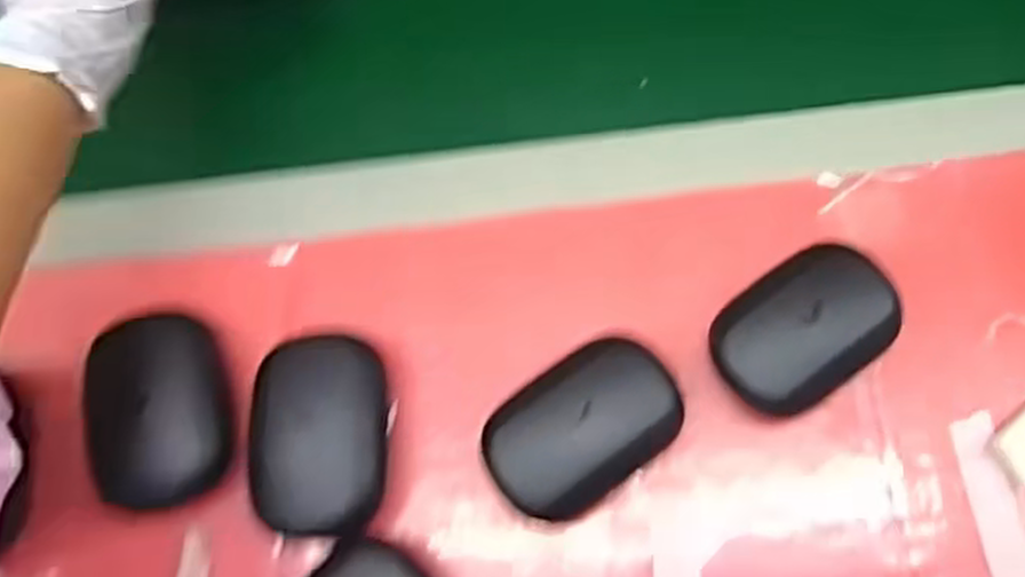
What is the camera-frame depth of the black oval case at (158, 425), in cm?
39.4
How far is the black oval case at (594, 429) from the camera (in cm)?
38.7
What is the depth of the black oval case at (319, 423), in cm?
39.1
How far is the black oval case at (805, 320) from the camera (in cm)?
39.9
